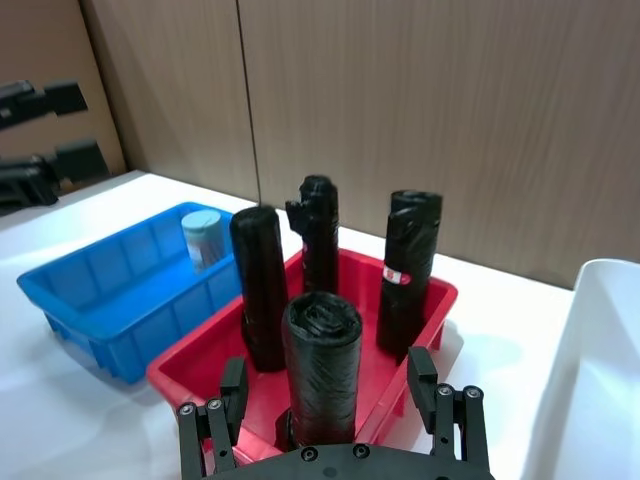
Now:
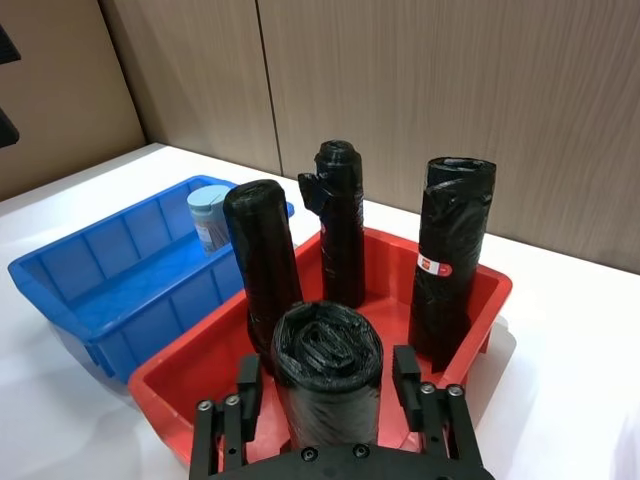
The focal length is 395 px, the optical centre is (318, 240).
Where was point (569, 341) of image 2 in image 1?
[504, 340]
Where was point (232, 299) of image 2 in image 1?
[227, 306]
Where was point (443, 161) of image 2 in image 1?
[402, 193]
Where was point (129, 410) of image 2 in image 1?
[134, 405]
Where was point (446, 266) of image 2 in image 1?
[406, 276]
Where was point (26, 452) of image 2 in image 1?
[41, 443]
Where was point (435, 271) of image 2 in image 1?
[397, 280]
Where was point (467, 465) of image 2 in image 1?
on the gripper
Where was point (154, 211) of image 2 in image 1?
[147, 233]
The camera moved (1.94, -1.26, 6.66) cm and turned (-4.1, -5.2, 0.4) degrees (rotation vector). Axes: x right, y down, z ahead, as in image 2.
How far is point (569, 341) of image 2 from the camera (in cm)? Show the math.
Match in image 1: (504, 340)
Lens distortion: small
With the camera's turn undone = (504, 340) rotated by (4.1, 5.2, -0.4) degrees = (547, 313)
Shift in y = 313 - 341 = -28 px
Pixels from centre = 313 - 240 = 73 px
Depth = (focal length × move down - pixels from centre × move ahead) / shift = (395 × (-1.26) - 73 × 6.66) / (-28) = (-497.7 - 486.18) / (-28) = -983.88 / (-28) = 35.1 cm
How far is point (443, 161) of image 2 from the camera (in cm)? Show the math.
Match in image 1: (402, 193)
Lens distortion: small
With the camera's turn undone = (402, 193) rotated by (4.1, 5.2, -0.4) degrees = (441, 162)
Shift in x = 441 - 443 = -2 px, too small to triangulate
Estimated depth ≈ 27.7 cm
